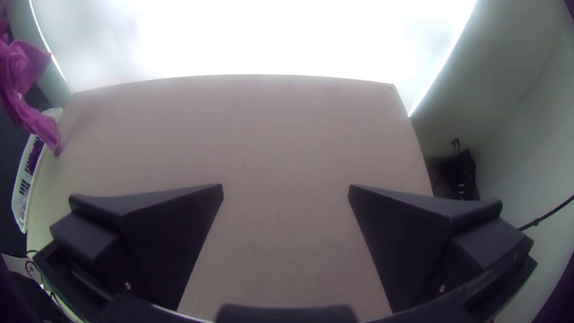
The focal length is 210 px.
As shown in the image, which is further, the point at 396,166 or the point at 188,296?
the point at 396,166

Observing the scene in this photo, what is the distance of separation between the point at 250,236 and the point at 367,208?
0.269 meters

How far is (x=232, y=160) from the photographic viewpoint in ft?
1.238

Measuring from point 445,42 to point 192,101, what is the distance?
2.790 feet

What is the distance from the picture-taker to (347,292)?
0.826 feet

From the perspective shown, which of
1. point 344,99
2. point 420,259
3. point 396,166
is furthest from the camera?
point 344,99

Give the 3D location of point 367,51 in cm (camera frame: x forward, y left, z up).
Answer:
(63.5, -27.8, 29.8)

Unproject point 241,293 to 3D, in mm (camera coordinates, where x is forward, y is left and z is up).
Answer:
(247, 72, -244)

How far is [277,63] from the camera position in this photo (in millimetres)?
707

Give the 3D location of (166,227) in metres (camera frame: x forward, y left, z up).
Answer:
(0.056, 0.041, -0.031)

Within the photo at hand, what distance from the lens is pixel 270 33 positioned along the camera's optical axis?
1.996 ft

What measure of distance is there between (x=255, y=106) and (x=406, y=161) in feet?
1.167

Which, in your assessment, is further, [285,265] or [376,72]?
[376,72]

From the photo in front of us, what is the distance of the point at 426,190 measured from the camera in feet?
1.152

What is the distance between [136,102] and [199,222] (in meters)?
0.547

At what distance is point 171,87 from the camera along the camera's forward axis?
1.584 feet

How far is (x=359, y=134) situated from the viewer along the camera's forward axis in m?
0.422

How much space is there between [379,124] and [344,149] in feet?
0.390

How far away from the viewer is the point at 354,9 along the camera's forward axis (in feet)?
1.706

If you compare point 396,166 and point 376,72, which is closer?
point 396,166

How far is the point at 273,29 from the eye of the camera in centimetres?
59.5

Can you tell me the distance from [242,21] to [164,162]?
48.2 centimetres

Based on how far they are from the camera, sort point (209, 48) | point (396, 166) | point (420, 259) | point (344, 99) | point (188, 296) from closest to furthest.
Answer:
point (420, 259), point (188, 296), point (396, 166), point (344, 99), point (209, 48)
